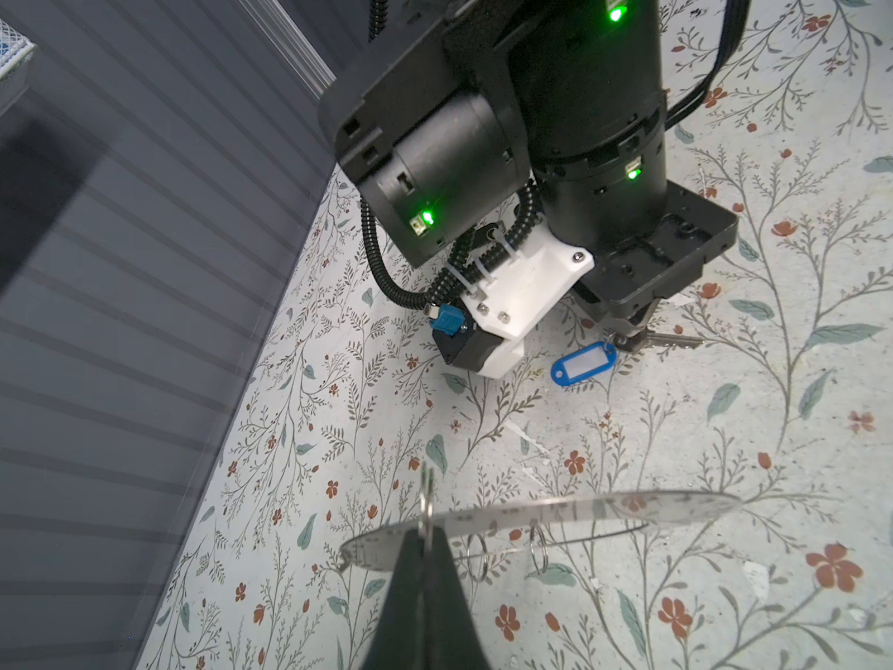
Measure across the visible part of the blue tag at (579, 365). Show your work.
Actual size ≈ 5.0 cm
Edges: (551, 377), (616, 350)
Size in the image = √((616 − 551)² + (377 − 350)²) = 70 px
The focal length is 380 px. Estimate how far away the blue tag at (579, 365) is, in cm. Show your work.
Distance from the camera = focal length × actual size / size in the image = 380 × 5.0 / 70 = 27.1 cm
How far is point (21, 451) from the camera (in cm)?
40.1
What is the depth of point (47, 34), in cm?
43.5
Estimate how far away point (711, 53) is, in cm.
34.0
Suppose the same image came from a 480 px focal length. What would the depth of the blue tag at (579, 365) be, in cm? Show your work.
Distance from the camera = focal length × actual size / size in the image = 480 × 5.0 / 70 = 34.3 cm
